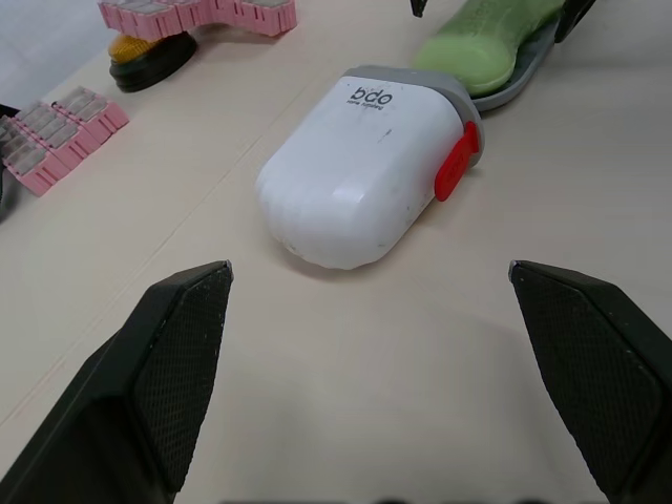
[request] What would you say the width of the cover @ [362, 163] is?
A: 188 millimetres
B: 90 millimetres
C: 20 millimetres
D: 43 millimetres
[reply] B
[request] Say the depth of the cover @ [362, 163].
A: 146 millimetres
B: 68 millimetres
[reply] A
